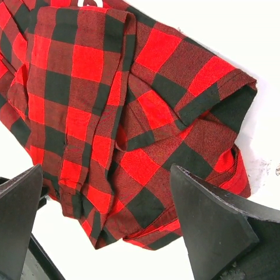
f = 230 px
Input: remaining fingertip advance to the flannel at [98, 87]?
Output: Roughly 0.145 m.
